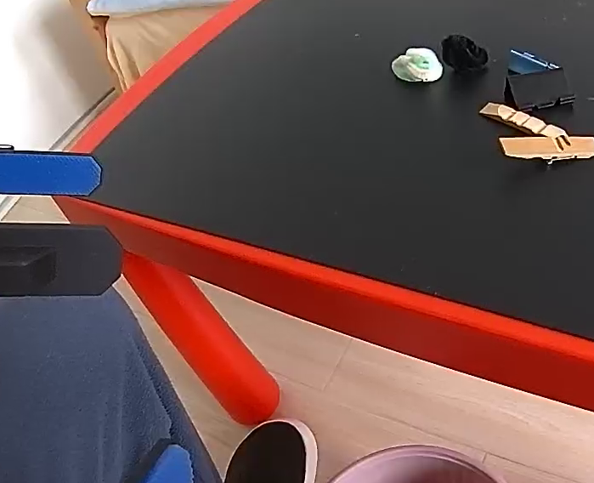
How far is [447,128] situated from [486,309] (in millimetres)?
135

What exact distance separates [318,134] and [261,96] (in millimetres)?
83

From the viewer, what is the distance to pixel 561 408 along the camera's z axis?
602 millimetres

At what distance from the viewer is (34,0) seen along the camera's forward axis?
4.374 ft

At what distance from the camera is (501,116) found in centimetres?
29.6

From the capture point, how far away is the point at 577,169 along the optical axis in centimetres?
25.6

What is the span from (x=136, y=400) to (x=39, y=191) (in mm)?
166

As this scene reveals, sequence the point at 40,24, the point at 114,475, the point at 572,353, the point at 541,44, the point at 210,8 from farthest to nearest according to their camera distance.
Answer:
1. the point at 40,24
2. the point at 210,8
3. the point at 541,44
4. the point at 114,475
5. the point at 572,353

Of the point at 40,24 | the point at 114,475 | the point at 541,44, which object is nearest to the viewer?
the point at 114,475

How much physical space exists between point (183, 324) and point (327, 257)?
13.86 inches

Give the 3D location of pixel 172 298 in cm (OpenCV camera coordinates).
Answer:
(-13.3, 5.7, 54.7)

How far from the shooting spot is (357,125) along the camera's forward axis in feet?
1.101

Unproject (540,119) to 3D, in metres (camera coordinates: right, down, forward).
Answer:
(0.145, -0.078, 0.291)

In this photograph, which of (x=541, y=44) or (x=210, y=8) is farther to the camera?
(x=210, y=8)

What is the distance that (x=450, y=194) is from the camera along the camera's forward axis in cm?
27.1

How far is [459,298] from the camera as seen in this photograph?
0.741 ft

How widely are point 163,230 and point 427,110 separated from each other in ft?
0.605

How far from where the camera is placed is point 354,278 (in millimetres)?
253

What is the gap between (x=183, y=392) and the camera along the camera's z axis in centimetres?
82.3

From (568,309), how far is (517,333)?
0.086 ft

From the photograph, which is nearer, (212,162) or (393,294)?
(393,294)

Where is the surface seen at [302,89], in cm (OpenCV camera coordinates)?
(0.1, -11.5, 38.6)

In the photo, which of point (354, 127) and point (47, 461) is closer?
point (47, 461)
